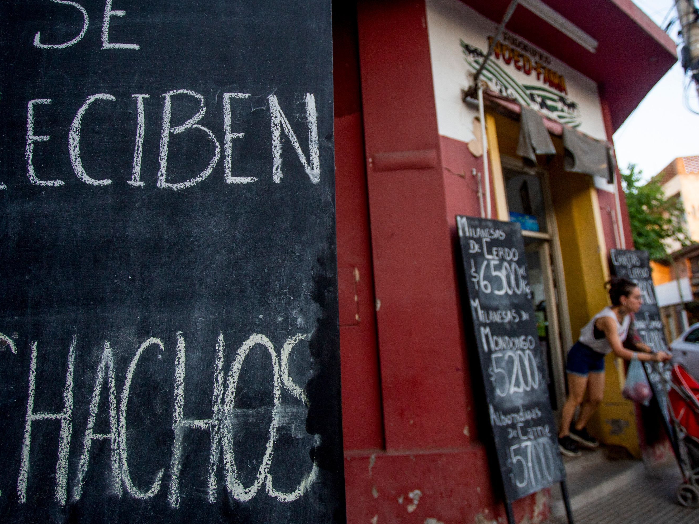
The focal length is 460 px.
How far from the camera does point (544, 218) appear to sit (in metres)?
5.58

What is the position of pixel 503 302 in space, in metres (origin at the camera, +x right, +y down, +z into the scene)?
(1.24, 0.32, 3.54)

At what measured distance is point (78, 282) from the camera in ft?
4.02

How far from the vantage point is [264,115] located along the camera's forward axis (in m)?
1.33

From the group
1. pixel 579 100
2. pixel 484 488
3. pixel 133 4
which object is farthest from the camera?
pixel 579 100

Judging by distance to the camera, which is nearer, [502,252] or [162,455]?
[162,455]

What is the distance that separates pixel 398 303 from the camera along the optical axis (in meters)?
3.42

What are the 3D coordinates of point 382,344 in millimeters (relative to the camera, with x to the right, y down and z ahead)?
(256, 611, 3392)

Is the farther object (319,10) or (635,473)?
(635,473)

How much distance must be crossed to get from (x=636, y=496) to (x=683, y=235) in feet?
75.2

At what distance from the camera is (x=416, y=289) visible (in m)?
3.42

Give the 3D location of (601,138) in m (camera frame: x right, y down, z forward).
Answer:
(3.28, -1.61, 5.58)

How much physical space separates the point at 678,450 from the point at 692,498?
35 cm

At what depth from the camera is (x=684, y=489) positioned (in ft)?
11.5

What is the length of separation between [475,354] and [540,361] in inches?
26.3

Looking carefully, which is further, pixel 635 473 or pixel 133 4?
pixel 635 473

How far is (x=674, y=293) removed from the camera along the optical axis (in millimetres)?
18399

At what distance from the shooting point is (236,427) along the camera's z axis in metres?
1.16

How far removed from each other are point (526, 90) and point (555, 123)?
1.58 feet

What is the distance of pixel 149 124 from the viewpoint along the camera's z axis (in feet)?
4.37

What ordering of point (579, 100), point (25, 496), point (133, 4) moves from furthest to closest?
point (579, 100), point (133, 4), point (25, 496)

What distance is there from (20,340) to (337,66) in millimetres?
3318

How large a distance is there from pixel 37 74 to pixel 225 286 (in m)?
0.82
